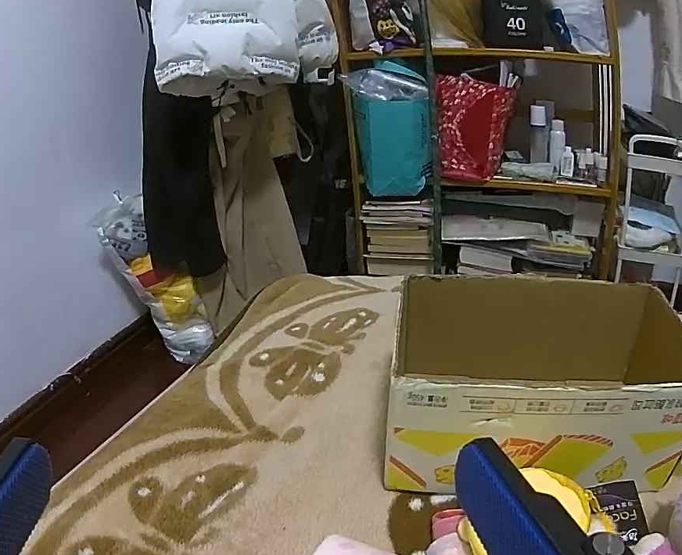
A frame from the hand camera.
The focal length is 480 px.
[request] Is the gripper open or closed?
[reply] It is open.
[request] what is distance of the spot at (332, 227) to the camera
[mm]
[reply] Approx. 1315mm
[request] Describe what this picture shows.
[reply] An open cardboard box and some colorful items sit on a tan and brown patterned blanket, with hanging clothes and a cluttered shelf behind them.
[request] depth from camera for the bed @ (183, 466)
[mm]
[reply] Approx. 381mm
[request] How far off is the bed @ (183, 466) from the spot at (628, 194)? [mm]
[reply] Approx. 1107mm
[request] Tell me how far into the scene the spot at (638, 356) sits, measured from the camera. [mm]
[reply] Approx. 391mm
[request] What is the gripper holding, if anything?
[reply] Nothing between its jaws.
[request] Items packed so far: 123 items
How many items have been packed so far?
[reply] So far, 123 items have been packed.
